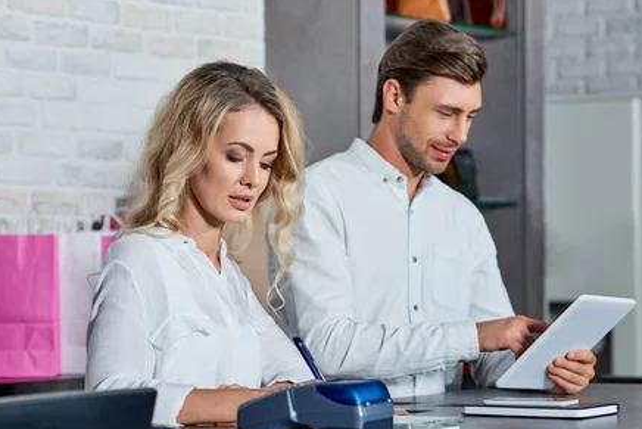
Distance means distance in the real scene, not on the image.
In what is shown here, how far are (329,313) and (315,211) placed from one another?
0.28 m

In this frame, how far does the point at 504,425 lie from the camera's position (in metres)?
2.38

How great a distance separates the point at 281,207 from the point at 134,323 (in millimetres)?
556

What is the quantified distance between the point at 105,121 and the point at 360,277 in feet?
3.61

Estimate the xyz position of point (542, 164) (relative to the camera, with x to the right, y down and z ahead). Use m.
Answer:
(0.78, -0.18, 5.27)

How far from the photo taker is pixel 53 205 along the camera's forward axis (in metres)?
4.17

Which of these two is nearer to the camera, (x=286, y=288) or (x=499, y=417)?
(x=499, y=417)

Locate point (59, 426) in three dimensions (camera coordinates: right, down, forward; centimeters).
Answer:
(-29, 23, 165)

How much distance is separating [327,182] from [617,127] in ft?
11.7

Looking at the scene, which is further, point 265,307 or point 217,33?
point 217,33

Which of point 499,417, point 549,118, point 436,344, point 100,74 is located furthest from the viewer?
point 549,118

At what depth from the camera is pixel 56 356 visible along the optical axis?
375 cm

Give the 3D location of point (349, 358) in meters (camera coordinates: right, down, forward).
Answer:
(0.06, 0.32, 3.29)

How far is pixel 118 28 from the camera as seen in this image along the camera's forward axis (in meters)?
4.35

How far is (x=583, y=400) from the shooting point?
281 cm

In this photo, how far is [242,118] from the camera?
2.86 m

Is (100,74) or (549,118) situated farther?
(549,118)

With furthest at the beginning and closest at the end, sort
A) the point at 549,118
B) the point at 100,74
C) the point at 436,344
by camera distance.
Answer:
the point at 549,118, the point at 100,74, the point at 436,344

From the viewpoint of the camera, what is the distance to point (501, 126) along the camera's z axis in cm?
523

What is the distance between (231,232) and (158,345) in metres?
0.49

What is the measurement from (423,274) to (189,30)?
1.30m

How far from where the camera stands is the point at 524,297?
5.20m

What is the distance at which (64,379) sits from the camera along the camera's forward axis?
3.70 meters
